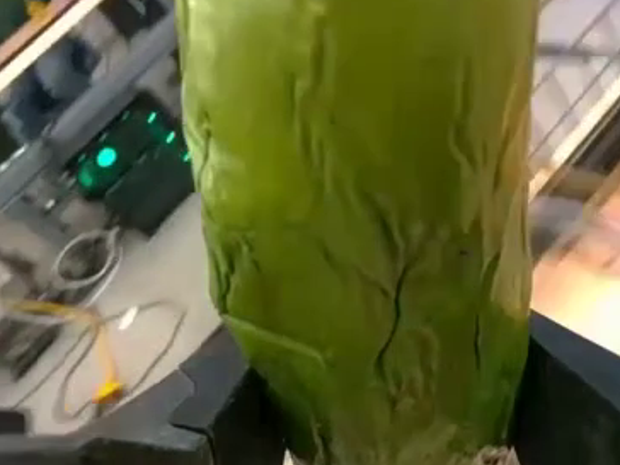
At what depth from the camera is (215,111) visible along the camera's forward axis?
63 millimetres

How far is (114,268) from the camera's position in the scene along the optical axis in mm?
2592

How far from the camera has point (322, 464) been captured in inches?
3.22

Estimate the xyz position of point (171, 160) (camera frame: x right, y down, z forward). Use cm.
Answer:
(-61.4, -31.9, 249.6)

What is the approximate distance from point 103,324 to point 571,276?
227.5 cm

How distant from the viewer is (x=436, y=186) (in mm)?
61

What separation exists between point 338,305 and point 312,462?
3.0cm

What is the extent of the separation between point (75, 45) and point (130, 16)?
277mm

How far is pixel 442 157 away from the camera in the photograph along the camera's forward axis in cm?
6.0

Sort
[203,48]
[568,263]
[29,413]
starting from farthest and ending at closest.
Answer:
1. [29,413]
2. [568,263]
3. [203,48]

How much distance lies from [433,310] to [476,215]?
0.043 ft

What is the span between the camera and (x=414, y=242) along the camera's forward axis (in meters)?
0.064

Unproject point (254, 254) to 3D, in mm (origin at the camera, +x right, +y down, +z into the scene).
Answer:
(-7, 3, 68)

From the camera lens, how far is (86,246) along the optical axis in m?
2.721

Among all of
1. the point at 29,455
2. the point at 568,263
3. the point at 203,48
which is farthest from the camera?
the point at 568,263

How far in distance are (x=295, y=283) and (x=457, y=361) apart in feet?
0.079

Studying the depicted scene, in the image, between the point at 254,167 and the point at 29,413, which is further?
the point at 29,413

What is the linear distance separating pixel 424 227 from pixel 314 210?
13mm

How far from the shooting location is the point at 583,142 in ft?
1.139

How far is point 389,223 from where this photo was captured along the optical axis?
2.47 inches

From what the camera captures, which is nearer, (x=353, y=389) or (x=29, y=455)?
(x=29, y=455)

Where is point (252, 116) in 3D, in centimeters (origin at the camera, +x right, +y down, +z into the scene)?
(-0.6, -1.3, 6.1)

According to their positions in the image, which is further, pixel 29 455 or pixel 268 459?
pixel 268 459
